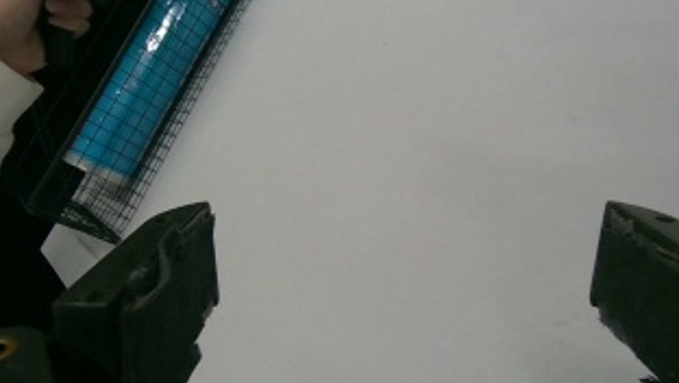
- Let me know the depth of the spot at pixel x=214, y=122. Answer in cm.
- 41.5 cm
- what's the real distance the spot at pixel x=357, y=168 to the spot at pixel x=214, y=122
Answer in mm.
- 190 mm
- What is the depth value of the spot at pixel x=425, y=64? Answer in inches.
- 10.7 in
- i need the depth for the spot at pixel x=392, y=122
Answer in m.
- 0.270 m
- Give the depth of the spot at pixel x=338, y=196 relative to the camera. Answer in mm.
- 275 mm
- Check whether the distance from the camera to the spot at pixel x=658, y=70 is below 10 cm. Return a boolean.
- False
